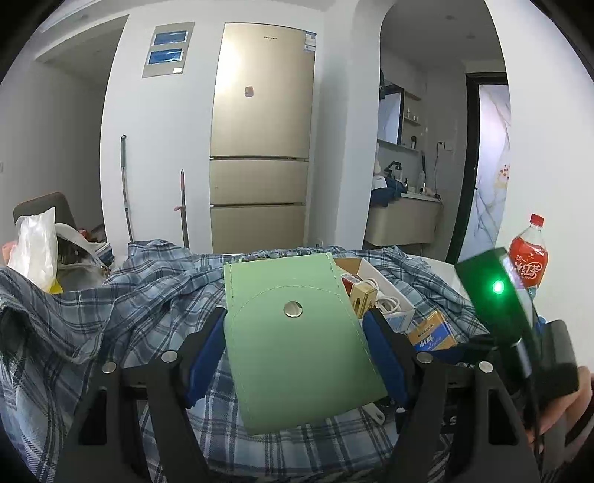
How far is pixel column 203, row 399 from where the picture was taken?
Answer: 173mm
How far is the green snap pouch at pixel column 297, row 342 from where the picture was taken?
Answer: 104mm
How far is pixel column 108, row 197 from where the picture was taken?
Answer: 1238mm
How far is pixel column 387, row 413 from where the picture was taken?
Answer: 173mm
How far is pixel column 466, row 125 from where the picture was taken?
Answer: 1407mm
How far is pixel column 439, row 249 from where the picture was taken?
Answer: 1932mm
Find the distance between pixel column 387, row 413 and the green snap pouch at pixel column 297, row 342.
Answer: 164mm
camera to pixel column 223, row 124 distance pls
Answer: 954mm
